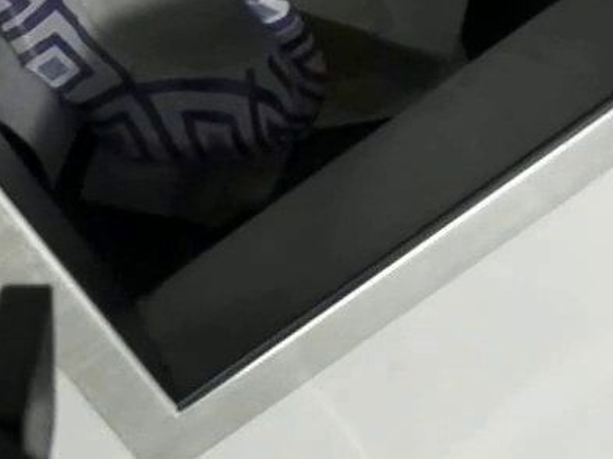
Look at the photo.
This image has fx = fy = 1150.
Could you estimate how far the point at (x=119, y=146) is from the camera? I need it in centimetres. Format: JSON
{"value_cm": 46.4}
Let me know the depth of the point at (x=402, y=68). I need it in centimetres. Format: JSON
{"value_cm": 49.6}
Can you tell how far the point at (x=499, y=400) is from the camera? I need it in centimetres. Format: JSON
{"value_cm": 37.2}
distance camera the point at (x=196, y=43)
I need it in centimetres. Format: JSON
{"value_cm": 45.4}
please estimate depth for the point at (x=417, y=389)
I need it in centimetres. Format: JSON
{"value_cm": 36.1}
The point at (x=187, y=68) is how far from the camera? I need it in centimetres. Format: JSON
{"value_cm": 45.8}
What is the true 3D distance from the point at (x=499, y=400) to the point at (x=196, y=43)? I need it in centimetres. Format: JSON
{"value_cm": 18.3}
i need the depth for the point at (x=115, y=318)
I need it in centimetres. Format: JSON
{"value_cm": 32.9}
